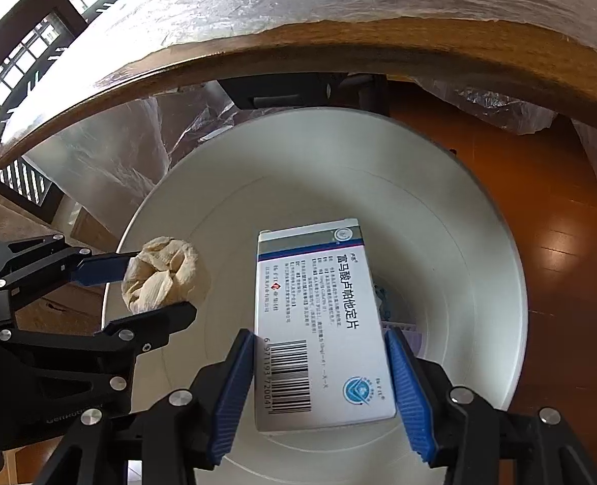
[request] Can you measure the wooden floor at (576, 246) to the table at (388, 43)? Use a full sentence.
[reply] The real-world distance between the wooden floor at (576, 246) and the table at (388, 43) is approximately 102.0 cm.
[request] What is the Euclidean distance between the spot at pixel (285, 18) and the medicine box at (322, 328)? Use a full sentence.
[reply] The Euclidean distance from the spot at pixel (285, 18) to the medicine box at (322, 328) measures 12.5 cm.
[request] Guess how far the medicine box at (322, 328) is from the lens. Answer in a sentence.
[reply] The distance from the camera to the medicine box at (322, 328) comes out to 11.4 cm.
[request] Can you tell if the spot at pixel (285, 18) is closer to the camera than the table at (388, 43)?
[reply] No
